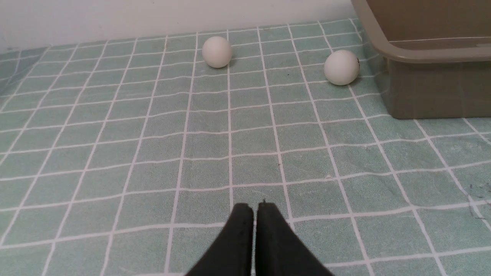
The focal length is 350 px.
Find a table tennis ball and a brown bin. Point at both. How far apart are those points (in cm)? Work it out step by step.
Table tennis ball: pixel (341, 65), depth ≈ 40.0 cm
Brown bin: pixel (427, 35), depth ≈ 47.5 cm
Offset in the image plane ≈ 14.8 cm
Depth offset = 47.5 - 40.0 = 7.5 cm
Total distance = √(offset in the image plane² + depth offset²) = √(14.8² + 7.5²) = 16.6 cm
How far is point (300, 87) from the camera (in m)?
0.42
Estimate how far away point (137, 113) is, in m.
0.40
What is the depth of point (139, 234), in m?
0.28
